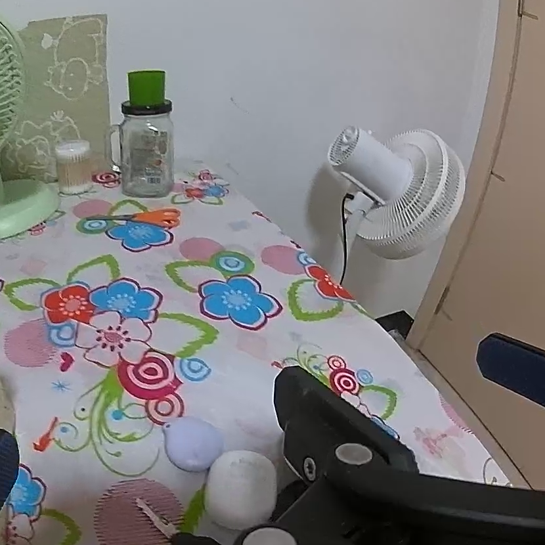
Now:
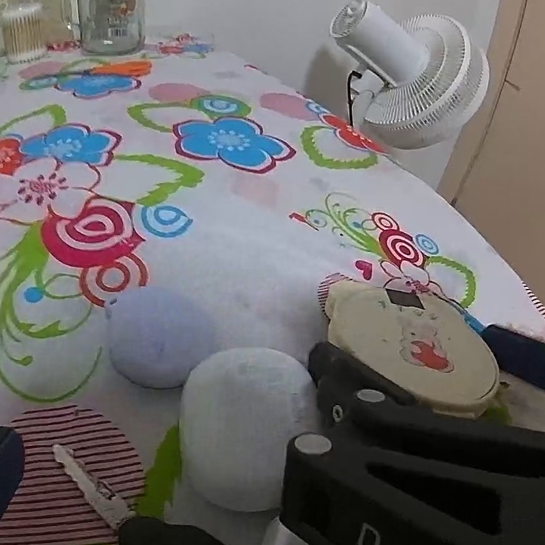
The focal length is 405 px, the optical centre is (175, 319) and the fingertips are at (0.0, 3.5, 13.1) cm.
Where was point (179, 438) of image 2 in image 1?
[203, 495]
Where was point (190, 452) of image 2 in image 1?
[209, 501]
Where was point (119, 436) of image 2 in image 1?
[170, 494]
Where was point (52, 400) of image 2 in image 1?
[134, 475]
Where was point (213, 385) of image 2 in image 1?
[223, 469]
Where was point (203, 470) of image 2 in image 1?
[215, 510]
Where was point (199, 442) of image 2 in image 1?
[214, 496]
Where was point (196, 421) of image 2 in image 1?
[213, 486]
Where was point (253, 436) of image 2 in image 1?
[241, 494]
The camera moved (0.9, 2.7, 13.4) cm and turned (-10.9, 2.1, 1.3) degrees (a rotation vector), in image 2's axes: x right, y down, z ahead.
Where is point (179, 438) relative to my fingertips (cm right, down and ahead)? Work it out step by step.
Same point in image 1: (203, 495)
Lens distortion: too large to triangulate
Depth by eye ≈ 12.0 cm
Right of the camera = (x − centre x) × depth / focal length = (179 − 175) × 12.0 / 405 = 0.1 cm
Down from the camera = (y − centre y) × depth / focal length = (438 − 319) × 12.0 / 405 = 3.5 cm
From the fingertips = (right, down, depth) − fingertips = (0.1, 3.5, 12.0) − (0.0, 3.5, 13.1) = (0.1, 0.0, -1.1) cm
Is that point where the fingertips would close? yes
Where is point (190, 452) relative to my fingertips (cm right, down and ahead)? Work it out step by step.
Same point in image 1: (209, 501)
Lens distortion: too large to triangulate
Depth by eye ≈ 11.4 cm
Right of the camera ≈ 0.4 cm
Down from the camera ≈ 3.9 cm
From the fingertips = (right, down, depth) − fingertips = (0.4, 3.9, 11.4) − (0.0, 3.5, 13.1) = (0.4, 0.4, -1.7) cm
Is that point where the fingertips would close? yes
